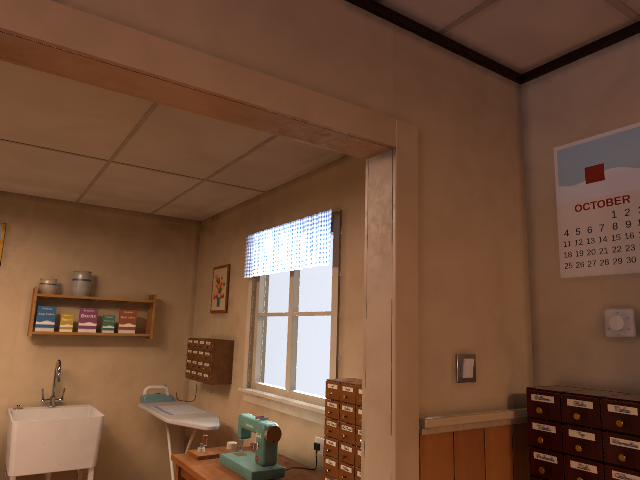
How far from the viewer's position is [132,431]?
412.9 cm

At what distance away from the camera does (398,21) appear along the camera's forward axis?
1.54m

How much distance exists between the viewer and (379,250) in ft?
4.83

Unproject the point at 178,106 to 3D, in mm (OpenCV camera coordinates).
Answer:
(-353, -333, 1244)

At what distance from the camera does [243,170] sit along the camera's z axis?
3.16 metres

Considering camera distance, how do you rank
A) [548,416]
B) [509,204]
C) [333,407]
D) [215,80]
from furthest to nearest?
[333,407] → [509,204] → [548,416] → [215,80]

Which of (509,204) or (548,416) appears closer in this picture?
(548,416)

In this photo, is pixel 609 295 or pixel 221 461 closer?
pixel 609 295

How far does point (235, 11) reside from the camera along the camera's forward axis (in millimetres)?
1241

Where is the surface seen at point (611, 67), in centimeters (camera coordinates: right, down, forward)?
(94.9, -56.2, 162.3)

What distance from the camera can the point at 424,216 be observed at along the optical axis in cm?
152.0

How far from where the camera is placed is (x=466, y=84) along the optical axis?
1722 mm

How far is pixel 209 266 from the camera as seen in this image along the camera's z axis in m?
4.38

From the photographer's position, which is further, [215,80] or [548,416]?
[548,416]

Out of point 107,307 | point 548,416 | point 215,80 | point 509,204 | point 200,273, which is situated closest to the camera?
point 215,80

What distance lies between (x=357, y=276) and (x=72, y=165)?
196.9cm

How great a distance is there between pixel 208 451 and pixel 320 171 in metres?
1.77

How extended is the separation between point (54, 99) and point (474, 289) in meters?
1.97

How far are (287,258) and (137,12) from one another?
2.13m

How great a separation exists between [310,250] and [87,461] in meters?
2.15

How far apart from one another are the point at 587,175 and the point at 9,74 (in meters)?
2.22

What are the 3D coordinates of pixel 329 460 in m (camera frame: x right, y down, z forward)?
(0.043, 1.001, 2.264)

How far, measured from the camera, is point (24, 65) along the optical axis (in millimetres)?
1067
